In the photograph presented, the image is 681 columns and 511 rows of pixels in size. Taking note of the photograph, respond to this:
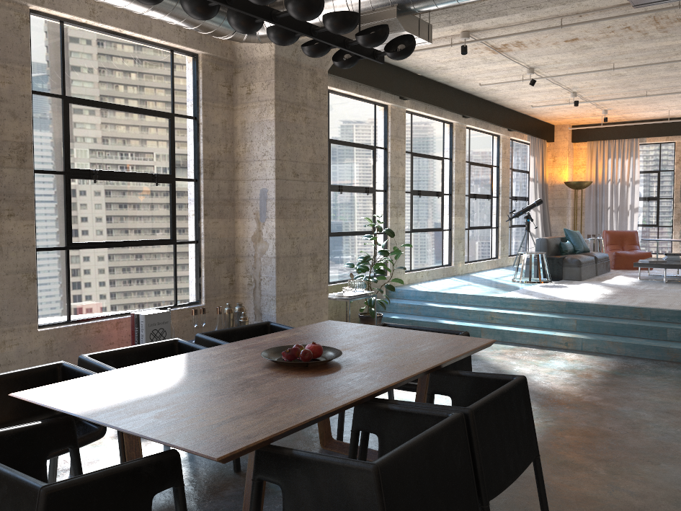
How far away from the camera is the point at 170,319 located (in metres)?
5.64

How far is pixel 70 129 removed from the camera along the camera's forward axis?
5304 mm

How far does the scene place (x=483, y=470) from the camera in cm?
266

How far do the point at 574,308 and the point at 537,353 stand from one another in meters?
1.16

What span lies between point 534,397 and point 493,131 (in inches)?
319

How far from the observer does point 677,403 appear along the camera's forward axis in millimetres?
5244

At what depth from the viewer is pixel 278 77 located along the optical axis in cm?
646

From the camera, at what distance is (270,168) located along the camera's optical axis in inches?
256

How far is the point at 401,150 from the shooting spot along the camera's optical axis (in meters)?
9.71

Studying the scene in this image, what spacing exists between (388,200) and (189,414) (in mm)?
7273

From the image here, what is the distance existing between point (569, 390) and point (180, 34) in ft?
15.9

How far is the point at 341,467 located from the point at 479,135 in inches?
431

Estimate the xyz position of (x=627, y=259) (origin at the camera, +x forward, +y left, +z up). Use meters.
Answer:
(12.43, -5.54, -0.08)

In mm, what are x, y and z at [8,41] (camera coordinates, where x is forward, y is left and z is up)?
(4774, 2507, 1615)

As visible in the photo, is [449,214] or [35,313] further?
[449,214]

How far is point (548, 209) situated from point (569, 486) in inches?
477

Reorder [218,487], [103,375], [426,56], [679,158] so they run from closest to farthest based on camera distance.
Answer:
[103,375] → [218,487] → [426,56] → [679,158]

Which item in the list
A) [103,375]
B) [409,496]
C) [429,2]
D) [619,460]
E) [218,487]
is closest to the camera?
[409,496]

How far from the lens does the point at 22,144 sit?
4899 millimetres

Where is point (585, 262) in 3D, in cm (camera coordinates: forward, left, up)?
(1062, -405, -12)

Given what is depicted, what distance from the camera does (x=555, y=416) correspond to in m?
4.90

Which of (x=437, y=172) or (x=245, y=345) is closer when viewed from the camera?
(x=245, y=345)

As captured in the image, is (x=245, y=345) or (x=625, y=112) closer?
(x=245, y=345)
